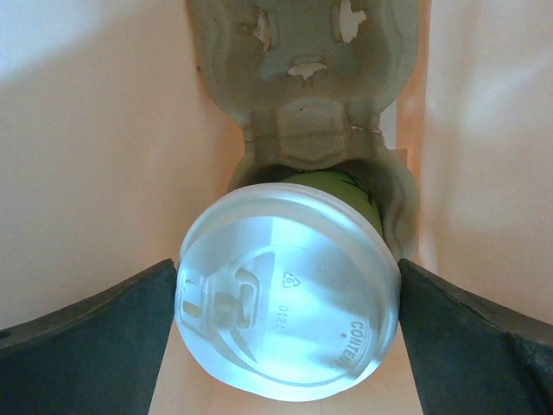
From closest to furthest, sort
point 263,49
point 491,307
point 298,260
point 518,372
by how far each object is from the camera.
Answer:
point 518,372
point 491,307
point 298,260
point 263,49

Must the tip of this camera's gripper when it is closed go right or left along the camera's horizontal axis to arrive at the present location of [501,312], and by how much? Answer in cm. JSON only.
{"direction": "right", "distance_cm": 5.0}

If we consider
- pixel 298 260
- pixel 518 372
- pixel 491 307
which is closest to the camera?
pixel 518 372

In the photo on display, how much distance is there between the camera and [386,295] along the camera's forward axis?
11.8 cm

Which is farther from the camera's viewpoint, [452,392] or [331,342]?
[331,342]

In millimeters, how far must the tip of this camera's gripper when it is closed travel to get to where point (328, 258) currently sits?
37

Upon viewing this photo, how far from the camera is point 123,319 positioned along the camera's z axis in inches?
3.95

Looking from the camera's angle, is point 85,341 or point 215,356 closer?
point 85,341

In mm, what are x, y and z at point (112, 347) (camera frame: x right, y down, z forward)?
(-41, 35, 95)

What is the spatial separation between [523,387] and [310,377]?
0.07 metres

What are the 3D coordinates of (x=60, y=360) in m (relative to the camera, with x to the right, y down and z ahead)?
(-0.042, 0.030, 0.073)

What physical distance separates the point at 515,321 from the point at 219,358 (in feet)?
0.30

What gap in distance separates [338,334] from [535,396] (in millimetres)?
64

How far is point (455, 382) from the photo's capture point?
3.59 inches

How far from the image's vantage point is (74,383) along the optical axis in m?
0.08

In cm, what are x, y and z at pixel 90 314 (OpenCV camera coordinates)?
(-4.2, 2.4, 8.5)

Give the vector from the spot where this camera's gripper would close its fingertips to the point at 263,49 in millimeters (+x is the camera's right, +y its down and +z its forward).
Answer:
(-10, -103, 48)

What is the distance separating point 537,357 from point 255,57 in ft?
0.59

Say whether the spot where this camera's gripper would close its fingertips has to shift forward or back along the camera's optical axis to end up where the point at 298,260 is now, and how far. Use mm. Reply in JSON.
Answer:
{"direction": "back", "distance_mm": 33}

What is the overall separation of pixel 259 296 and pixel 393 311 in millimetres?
45

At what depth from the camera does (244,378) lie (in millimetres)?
130

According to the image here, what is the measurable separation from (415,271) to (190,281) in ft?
0.25

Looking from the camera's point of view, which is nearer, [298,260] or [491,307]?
[491,307]

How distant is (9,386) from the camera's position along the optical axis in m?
0.06

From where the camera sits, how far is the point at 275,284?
0.12 m

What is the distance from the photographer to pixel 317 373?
125mm

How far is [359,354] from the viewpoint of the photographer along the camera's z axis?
12.1 cm
